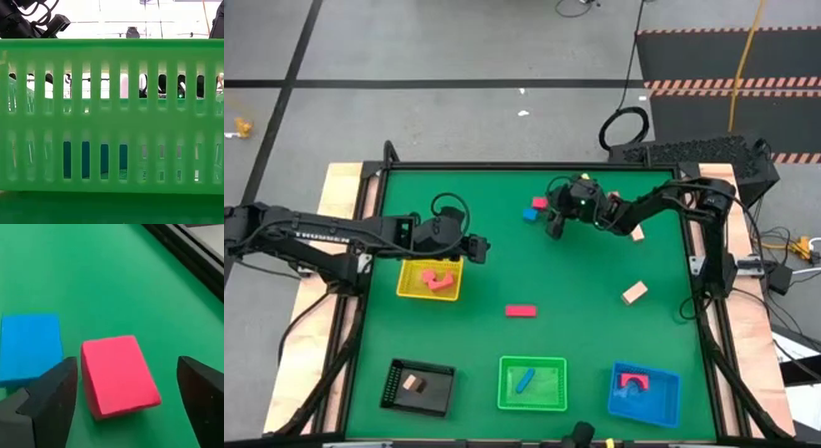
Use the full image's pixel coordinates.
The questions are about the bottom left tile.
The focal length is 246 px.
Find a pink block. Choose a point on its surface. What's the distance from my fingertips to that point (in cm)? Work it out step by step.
Where the fingertips would meet: pixel (127, 366), depth ≈ 10.9 cm
Pink block: pixel (117, 375), depth ≈ 11.2 cm
Forward = object depth − fingertip depth = 11.2 − 10.9 = 0.3 cm
Right of the fingertips ≈ -0.4 cm
Down from the fingertips ≈ 0.5 cm
Total distance = √(forward² + right² + down²) = √(0.3² + (-0.4)² + 0.5²) = 0.7 cm
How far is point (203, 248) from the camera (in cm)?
21.7
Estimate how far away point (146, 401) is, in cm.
10.6
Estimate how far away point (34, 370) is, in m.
0.111
